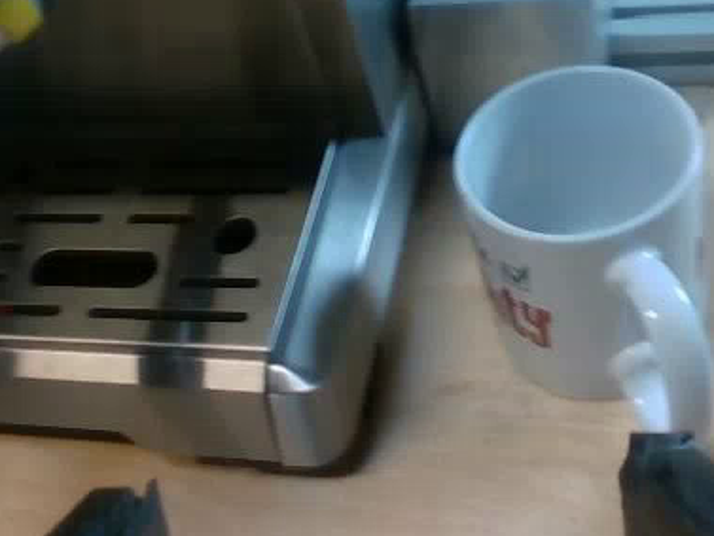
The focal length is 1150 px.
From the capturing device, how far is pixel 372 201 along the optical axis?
0.45 m

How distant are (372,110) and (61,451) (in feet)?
0.62

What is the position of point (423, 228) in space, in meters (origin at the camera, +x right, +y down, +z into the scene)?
(0.029, -0.018, 0.508)

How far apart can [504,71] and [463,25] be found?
29mm

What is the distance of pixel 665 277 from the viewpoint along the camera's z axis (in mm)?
360

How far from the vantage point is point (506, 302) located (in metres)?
0.41

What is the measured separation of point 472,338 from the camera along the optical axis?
46.4cm

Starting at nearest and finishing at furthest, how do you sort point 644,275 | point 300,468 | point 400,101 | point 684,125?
point 644,275
point 684,125
point 300,468
point 400,101

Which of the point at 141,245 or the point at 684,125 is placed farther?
the point at 141,245

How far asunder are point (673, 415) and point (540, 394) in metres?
0.08

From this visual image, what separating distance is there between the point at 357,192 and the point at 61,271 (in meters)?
0.12

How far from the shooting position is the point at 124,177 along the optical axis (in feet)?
1.61

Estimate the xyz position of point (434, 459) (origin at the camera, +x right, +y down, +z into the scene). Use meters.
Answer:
(0.029, 0.072, 0.433)

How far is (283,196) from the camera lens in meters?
0.46

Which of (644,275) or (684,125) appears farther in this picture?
(684,125)

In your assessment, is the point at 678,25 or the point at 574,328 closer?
the point at 574,328

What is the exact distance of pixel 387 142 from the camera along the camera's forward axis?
47.3 centimetres

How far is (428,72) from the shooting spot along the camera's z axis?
1.650 ft

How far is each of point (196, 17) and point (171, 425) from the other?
157 millimetres

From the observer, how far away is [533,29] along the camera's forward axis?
473mm

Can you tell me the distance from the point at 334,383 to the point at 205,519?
0.08 meters

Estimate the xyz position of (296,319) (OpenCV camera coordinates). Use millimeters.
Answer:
(-22, 19, 419)

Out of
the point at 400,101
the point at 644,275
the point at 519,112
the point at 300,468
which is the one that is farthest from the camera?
the point at 400,101
